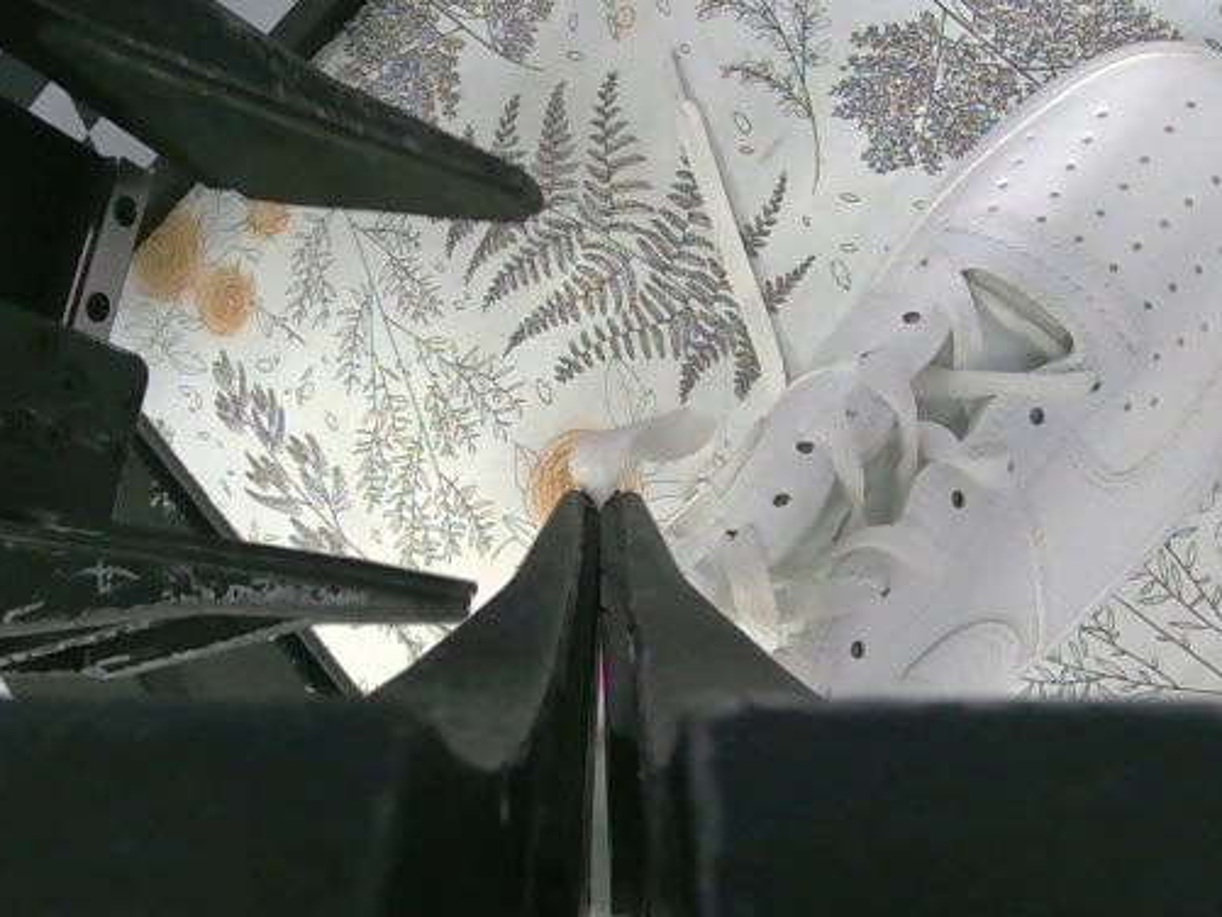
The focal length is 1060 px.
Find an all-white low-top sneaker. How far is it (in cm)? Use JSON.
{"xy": [1011, 425], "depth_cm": 22.7}
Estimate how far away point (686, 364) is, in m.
0.338
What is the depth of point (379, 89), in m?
0.398
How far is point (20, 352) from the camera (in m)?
0.178
